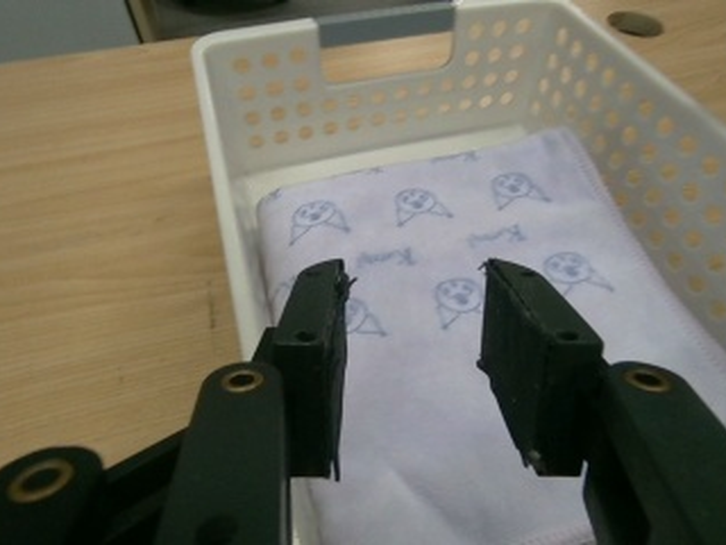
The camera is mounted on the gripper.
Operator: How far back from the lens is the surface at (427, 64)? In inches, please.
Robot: 15.3 inches
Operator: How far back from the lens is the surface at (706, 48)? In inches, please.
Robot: 16.2 inches
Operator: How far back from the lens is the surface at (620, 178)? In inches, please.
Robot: 10.3 inches
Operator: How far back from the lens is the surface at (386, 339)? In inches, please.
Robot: 7.8 inches
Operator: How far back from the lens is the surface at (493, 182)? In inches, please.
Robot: 10.1 inches
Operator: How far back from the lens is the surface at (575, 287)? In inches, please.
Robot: 8.5 inches
